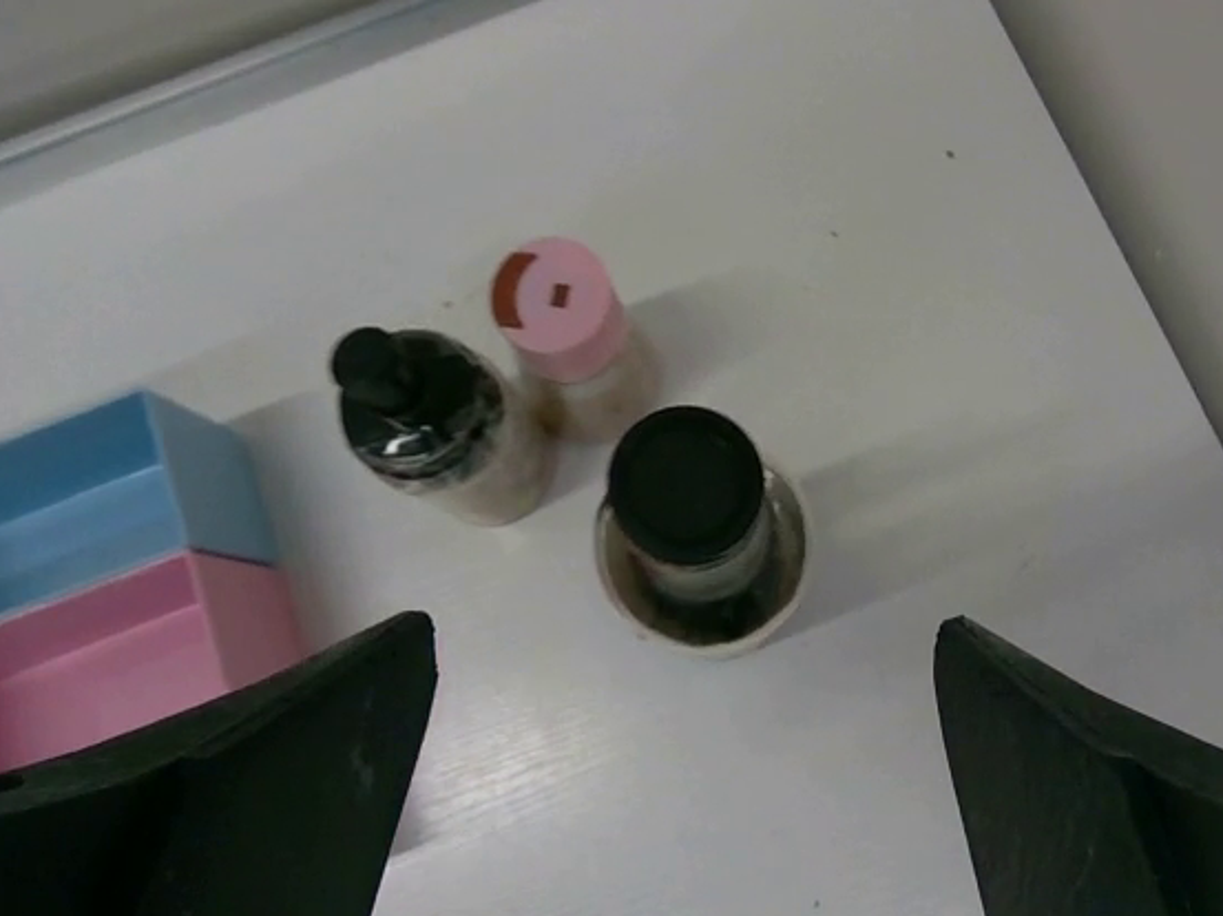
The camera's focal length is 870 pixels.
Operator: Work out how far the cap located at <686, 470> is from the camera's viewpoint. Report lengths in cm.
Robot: Approximately 16.5cm
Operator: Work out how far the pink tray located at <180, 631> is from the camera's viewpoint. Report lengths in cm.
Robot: Approximately 41.6cm
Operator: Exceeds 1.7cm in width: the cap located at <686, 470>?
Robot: Yes
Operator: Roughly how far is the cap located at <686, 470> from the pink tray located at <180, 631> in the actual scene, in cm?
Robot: Approximately 36.1cm
